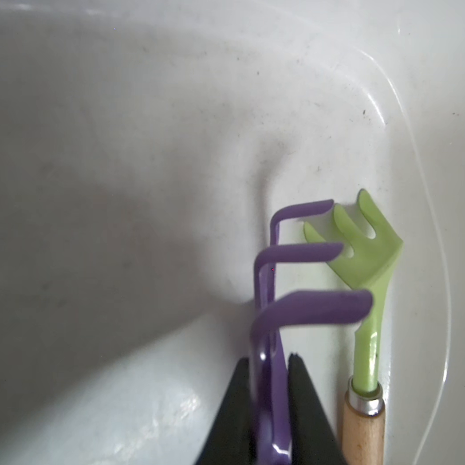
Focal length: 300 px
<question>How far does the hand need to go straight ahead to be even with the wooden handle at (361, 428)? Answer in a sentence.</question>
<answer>The along-axis distance from the fingertips to the wooden handle at (361, 428) works out to 0.030 meters.</answer>
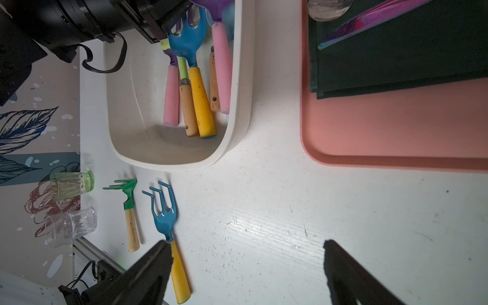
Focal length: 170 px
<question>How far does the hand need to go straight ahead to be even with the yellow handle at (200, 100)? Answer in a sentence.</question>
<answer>The along-axis distance from the fingertips to the yellow handle at (200, 100) works out to 0.205 meters.</answer>
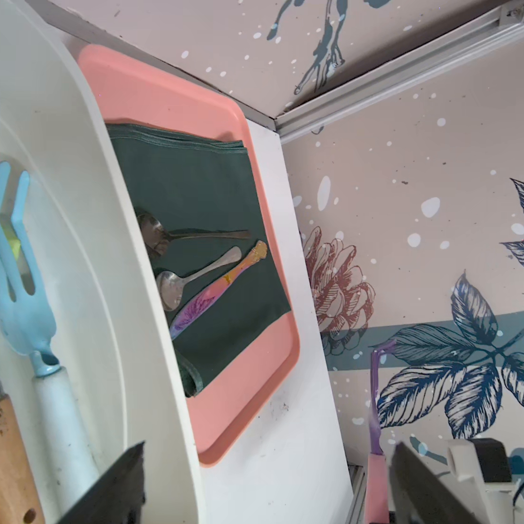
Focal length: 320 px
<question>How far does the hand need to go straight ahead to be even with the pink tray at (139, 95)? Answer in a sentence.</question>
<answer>The along-axis distance from the fingertips to the pink tray at (139, 95) works out to 0.302 meters.</answer>
